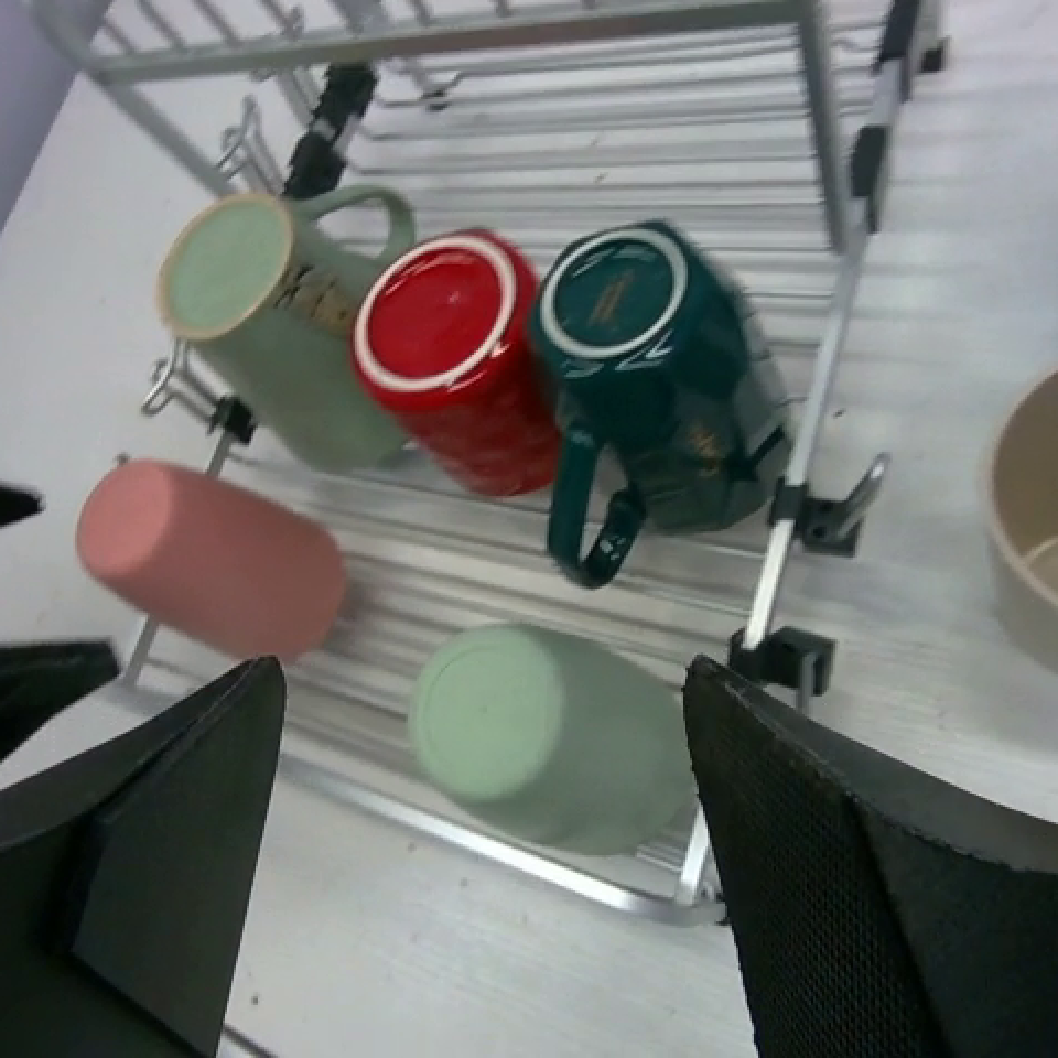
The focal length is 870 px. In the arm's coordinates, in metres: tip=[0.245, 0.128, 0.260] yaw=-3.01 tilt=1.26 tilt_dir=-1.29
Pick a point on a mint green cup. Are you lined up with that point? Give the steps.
Mint green cup: pixel (554, 739)
Going straight down, the gripper lands at: (742, 770)
Offset right in the picture ≈ -0.026 m
Offset up in the picture ≈ -0.003 m
Picture right, in the arm's axes = (cos(yaw), sin(yaw)) = (cos(-3.01), sin(-3.01)) = (-0.991, -0.131)
Picture up, in the arm's axes = (-sin(yaw), cos(yaw)) = (0.131, -0.991)
Move = offset right × picture right + offset up × picture up = -0.026 × (-0.991, -0.131) + (-0.003) × (0.131, -0.991) = (0.025, 0.006) m
Goal = tip + move = (0.245, 0.128) + (0.025, 0.006) = (0.270, 0.134) m
Distance to move = √(0.025² + 0.006²) = 0.026 m
Lined up (within 0.02 m)? 0.026 ≥ 0.02, so no
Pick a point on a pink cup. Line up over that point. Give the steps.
Pink cup: pixel (221, 563)
Going straight down, the gripper lands at: (742, 770)
Offset right in the picture ≈ -0.179 m
Offset up in the picture ≈ 0.079 m
Picture right, in the arm's axes = (cos(yaw), sin(yaw)) = (cos(-3.01), sin(-3.01)) = (-0.991, -0.131)
Picture up, in the arm's axes = (-sin(yaw), cos(yaw)) = (0.131, -0.991)
Move = offset right × picture right + offset up × picture up = -0.179 × (-0.991, -0.131) + 0.079 × (0.131, -0.991) = (0.188, -0.055) m
Goal = tip + move = (0.245, 0.128) + (0.188, -0.055) = (0.433, 0.073) m
Distance to move = √(0.188² + (-0.055)²) = 0.196 m
Lined up to begin with (within 0.02 m)? 0.196 ≥ 0.02, so no
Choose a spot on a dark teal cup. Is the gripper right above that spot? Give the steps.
Dark teal cup: pixel (649, 340)
Going straight down, the gripper lands at: (742, 770)
Offset right in the picture ≈ 0.012 m, ignoring height (the point only appears left of the landing spot because of the viewpoint)
Offset up in the picture ≈ 0.111 m
Picture right, in the arm's axes = (cos(yaw), sin(yaw)) = (cos(-3.01), sin(-3.01)) = (-0.991, -0.131)
Picture up, in the arm's axes = (-sin(yaw), cos(yaw)) = (0.131, -0.991)
Move = offset right × picture right + offset up × picture up = 0.012 × (-0.991, -0.131) + 0.111 × (0.131, -0.991) = (0.003, -0.112) m
Goal = tip + move = (0.245, 0.128) + (0.003, -0.112) = (0.248, 0.016) m
Distance to move = √(0.003² + (-0.112)²) = 0.112 m
Lined up (within 0.02 m)? 0.112 ≥ 0.02, so no
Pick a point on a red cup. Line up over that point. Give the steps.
Red cup: pixel (441, 353)
Going straight down, the gripper lands at: (742, 770)
Offset right in the picture ≈ -0.074 m
Offset up in the picture ≈ 0.146 m
Picture right, in the arm's axes = (cos(yaw), sin(yaw)) = (cos(-3.01), sin(-3.01)) = (-0.991, -0.131)
Picture up, in the arm's axes = (-sin(yaw), cos(yaw)) = (0.131, -0.991)
Move = offset right × picture right + offset up × picture up = -0.074 × (-0.991, -0.131) + 0.146 × (0.131, -0.991) = (0.092, -0.135) m
Goal = tip + move = (0.245, 0.128) + (0.092, -0.135) = (0.337, -0.007) m
Distance to move = √(0.092² + (-0.135)²) = 0.163 m
Lined up to begin with (within 0.02 m)? 0.163 ≥ 0.02, so no
